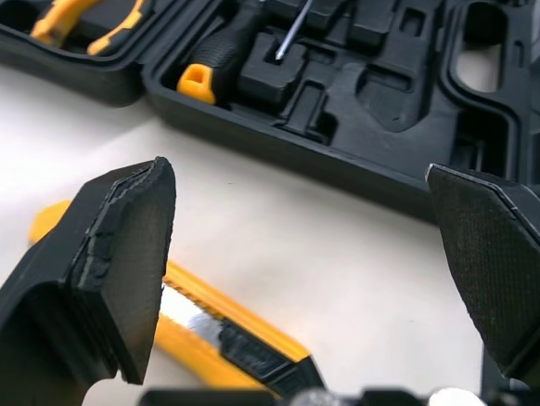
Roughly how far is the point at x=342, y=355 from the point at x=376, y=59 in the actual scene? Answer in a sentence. Between the point at x=342, y=355 and the point at x=376, y=59, the distance is 172mm.
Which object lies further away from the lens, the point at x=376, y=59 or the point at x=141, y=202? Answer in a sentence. Between the point at x=141, y=202 and the point at x=376, y=59, the one that lies farther from the camera is the point at x=376, y=59.
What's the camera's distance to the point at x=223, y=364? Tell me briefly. From the lens, the point at x=223, y=364 is about 135mm away.
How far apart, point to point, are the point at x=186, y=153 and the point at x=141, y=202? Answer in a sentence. Measured point to point, the point at x=186, y=153 and the point at x=141, y=202 are 125mm apart.
